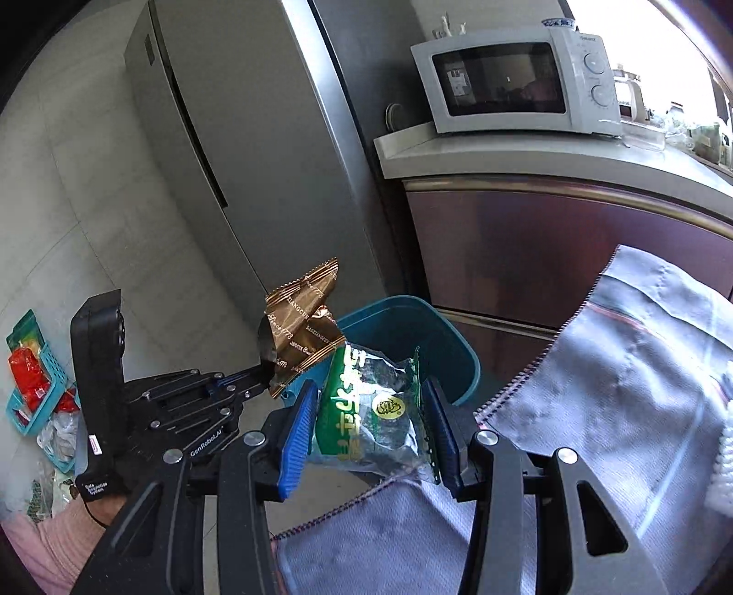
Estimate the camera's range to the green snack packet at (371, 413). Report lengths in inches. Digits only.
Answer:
4.3
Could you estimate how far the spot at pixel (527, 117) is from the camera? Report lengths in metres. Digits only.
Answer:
0.415
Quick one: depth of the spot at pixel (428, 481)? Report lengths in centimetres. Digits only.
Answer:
13.5
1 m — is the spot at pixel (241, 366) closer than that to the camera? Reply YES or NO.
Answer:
NO
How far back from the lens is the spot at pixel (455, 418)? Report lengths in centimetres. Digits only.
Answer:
8.6
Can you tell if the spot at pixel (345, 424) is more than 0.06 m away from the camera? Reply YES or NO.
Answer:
YES
